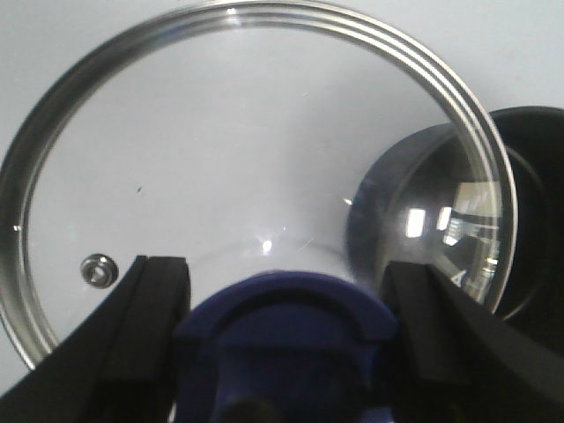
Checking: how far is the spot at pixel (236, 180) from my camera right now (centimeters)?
29.5 cm from the camera.
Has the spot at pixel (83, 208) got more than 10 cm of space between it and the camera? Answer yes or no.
yes
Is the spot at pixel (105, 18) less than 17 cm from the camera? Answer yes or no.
no
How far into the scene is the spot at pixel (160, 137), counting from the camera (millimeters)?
Roughly 287 mm from the viewpoint.
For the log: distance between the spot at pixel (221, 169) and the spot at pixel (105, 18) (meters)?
Estimated: 0.119 m.
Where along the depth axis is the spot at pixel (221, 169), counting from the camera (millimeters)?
That's 293 mm.
